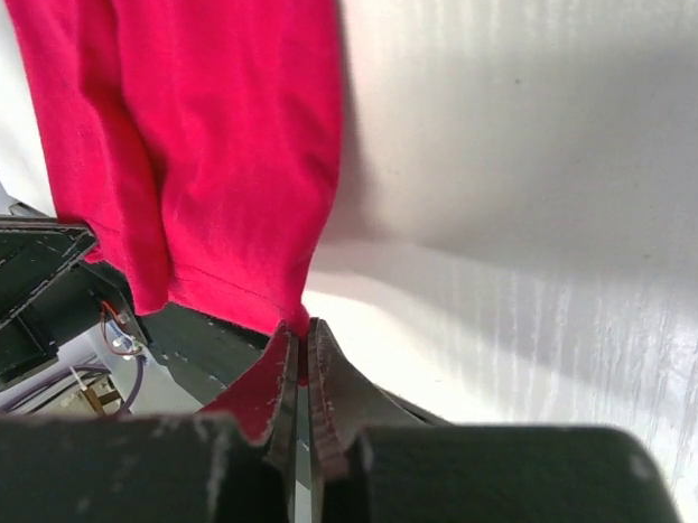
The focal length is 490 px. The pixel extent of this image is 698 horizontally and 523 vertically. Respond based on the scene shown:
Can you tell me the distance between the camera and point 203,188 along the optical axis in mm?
187

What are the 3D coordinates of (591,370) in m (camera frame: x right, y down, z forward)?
(0.059, 0.027, 0.123)

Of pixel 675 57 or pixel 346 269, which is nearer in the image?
pixel 675 57

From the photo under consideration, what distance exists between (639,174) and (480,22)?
0.136ft

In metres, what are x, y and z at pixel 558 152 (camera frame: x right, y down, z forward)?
(0.042, -0.022, 0.101)

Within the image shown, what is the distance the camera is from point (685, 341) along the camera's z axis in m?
0.104

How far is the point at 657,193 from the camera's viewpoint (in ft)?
0.305

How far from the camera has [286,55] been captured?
131mm

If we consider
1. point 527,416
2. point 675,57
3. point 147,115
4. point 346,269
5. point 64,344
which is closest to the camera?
point 675,57

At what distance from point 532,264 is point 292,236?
0.247ft

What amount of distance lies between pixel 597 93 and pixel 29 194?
1.837 ft

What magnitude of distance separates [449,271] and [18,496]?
0.393 ft

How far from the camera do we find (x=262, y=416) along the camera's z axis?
0.241 feet

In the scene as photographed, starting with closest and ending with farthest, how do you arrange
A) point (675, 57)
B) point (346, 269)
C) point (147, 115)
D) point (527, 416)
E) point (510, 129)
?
1. point (675, 57)
2. point (510, 129)
3. point (527, 416)
4. point (346, 269)
5. point (147, 115)

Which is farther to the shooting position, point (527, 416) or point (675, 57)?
point (527, 416)

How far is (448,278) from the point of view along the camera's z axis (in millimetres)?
139

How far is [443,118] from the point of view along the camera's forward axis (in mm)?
113

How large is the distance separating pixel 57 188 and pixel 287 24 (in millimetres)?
218

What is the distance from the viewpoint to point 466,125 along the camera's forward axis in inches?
4.35

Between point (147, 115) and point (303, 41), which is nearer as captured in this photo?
point (303, 41)

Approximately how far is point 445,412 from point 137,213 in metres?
0.160

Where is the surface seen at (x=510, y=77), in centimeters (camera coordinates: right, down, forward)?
(3.2, -3.7, 9.9)

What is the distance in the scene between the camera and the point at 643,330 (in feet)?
0.357
